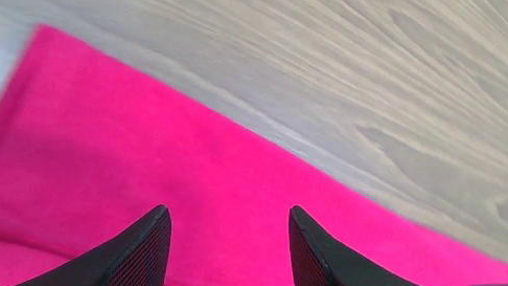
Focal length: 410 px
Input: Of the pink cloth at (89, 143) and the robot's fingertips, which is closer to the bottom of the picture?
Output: The robot's fingertips.
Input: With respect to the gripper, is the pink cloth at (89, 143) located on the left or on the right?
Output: Left.
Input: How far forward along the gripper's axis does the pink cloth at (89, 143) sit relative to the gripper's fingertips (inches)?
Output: 2.9 inches.
